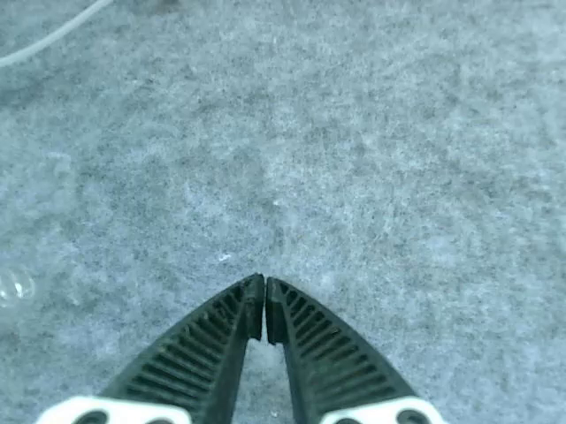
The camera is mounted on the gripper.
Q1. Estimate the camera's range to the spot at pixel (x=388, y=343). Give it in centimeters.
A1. 14.0 cm

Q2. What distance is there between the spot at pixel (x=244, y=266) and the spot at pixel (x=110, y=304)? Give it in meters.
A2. 0.052 m

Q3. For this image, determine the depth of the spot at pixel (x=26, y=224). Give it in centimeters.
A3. 16.0 cm

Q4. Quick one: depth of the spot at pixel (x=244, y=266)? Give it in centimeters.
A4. 15.1 cm

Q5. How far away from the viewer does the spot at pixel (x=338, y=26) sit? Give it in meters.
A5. 0.179 m

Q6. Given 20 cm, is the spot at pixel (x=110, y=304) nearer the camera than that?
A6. yep

